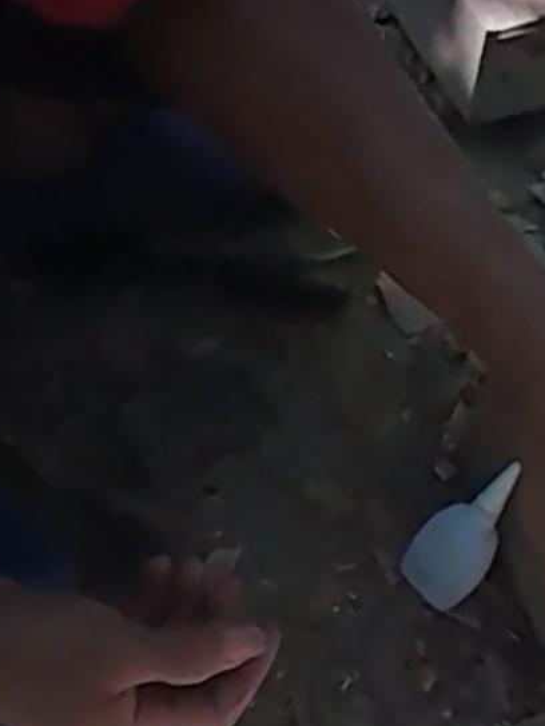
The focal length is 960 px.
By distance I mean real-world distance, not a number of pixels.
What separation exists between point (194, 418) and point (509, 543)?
0.711 ft

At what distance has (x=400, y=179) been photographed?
36.7cm

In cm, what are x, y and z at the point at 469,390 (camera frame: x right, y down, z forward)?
(12.7, 1.8, 61.8)

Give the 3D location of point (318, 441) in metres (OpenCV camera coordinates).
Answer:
(0.030, 0.051, 0.613)

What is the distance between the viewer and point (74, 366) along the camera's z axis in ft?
2.114

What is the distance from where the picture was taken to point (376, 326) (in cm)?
66.7

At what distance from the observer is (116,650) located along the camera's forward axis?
1.193 feet

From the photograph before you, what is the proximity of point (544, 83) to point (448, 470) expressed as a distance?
11.76 inches

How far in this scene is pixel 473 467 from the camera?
0.583m

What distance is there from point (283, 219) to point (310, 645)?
284 millimetres

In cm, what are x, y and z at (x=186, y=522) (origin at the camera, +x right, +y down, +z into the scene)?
(-5.3, 9.9, 58.7)

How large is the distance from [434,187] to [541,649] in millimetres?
314

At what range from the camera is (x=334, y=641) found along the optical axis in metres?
0.551

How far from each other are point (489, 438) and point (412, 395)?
0.202 feet

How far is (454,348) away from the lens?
640mm

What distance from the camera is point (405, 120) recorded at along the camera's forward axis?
368mm

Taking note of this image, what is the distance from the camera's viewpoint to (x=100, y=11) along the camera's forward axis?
376mm

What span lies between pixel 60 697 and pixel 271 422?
0.291 m
